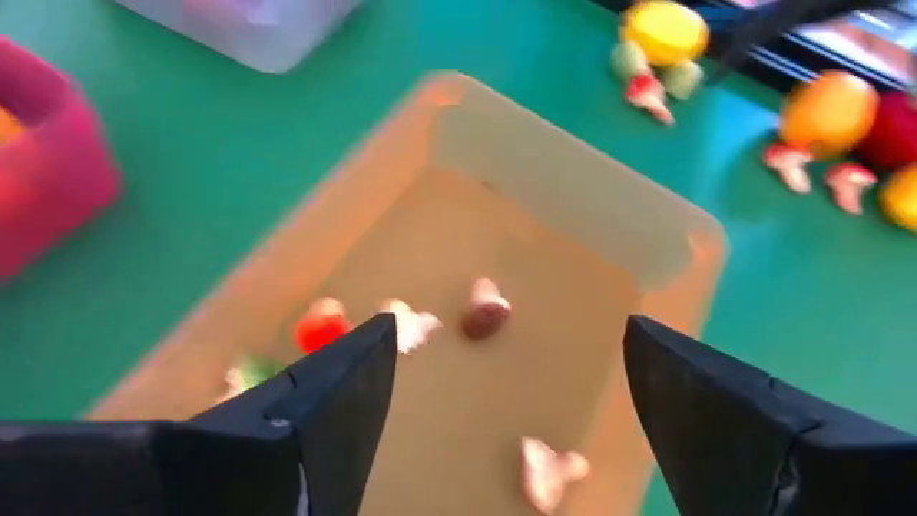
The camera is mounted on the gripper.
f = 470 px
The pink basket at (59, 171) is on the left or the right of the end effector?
left
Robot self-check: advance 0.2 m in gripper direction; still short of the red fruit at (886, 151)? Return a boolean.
True
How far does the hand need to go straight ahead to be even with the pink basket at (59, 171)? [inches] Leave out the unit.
5.2
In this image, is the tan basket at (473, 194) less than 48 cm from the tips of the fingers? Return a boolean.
True
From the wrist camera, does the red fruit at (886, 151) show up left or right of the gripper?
right
